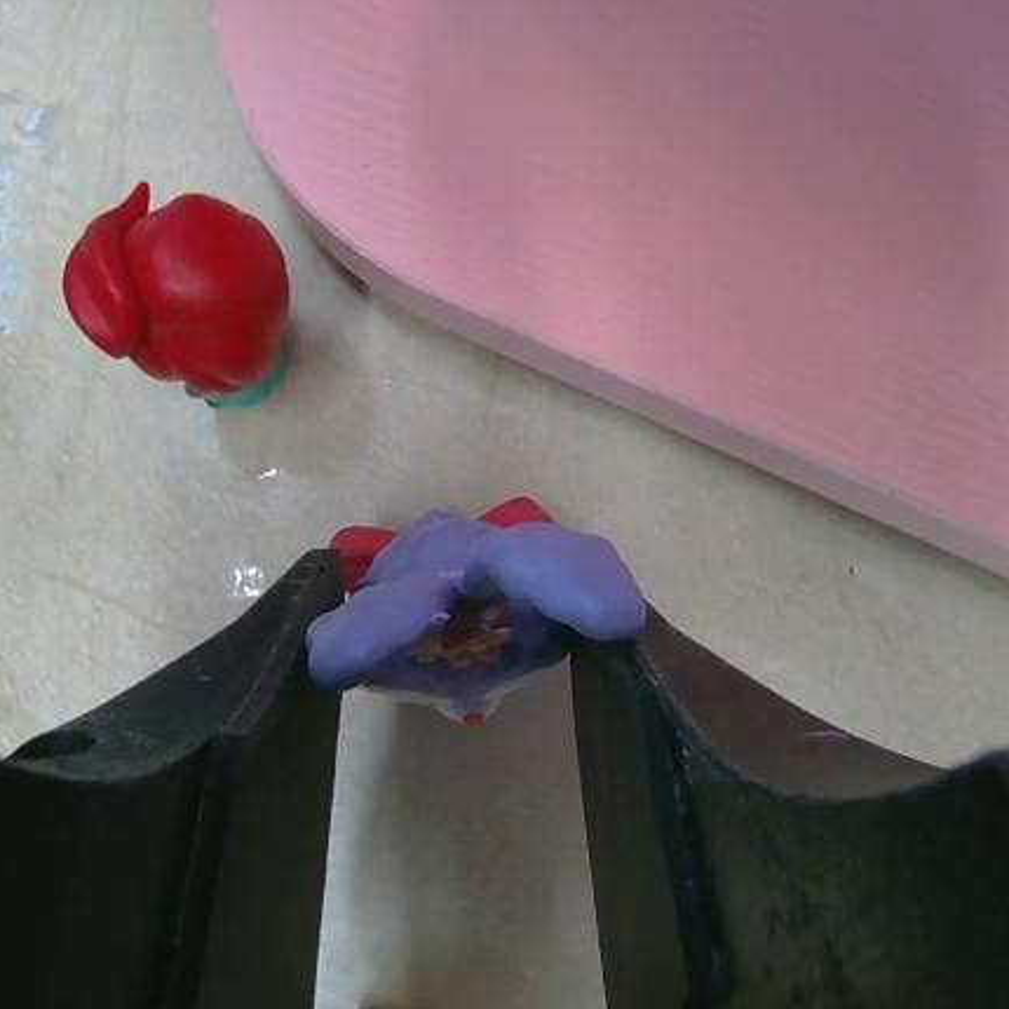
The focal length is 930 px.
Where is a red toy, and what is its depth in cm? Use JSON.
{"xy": [179, 292], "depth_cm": 15.4}
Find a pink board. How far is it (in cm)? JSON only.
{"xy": [810, 170], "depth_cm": 17.3}
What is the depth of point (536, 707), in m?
0.178
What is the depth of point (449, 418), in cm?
19.4
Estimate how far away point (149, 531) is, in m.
0.192
